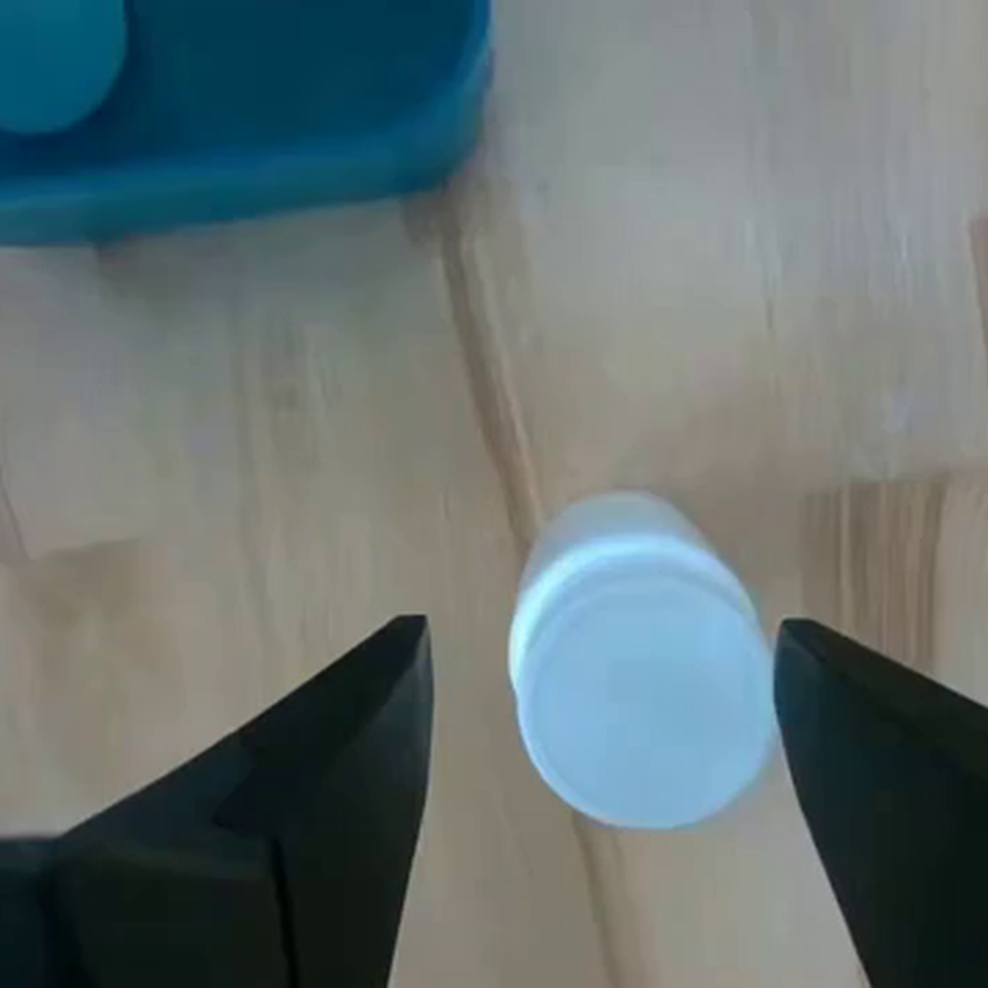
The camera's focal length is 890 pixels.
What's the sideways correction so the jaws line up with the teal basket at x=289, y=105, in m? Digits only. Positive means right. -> -0.06
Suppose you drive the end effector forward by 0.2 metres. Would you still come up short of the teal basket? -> No.
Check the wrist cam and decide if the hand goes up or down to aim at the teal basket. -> up
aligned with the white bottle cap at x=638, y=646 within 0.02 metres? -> Yes.
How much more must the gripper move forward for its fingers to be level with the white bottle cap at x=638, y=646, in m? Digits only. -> 0.01
